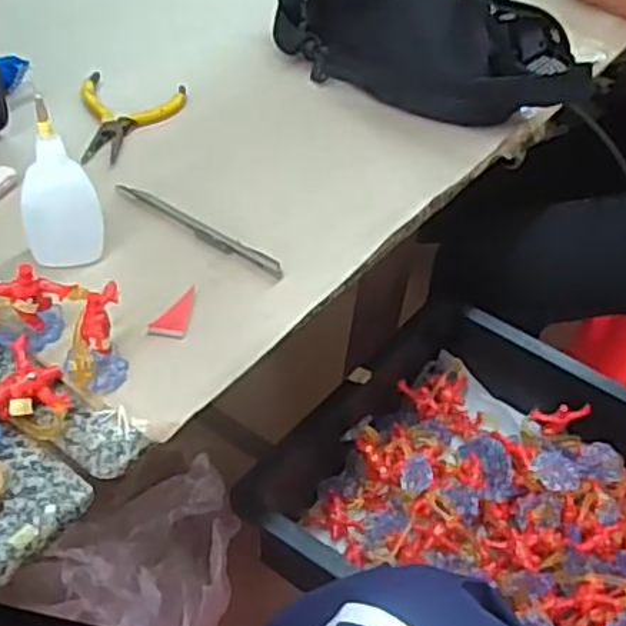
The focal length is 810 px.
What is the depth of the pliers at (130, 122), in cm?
60.9
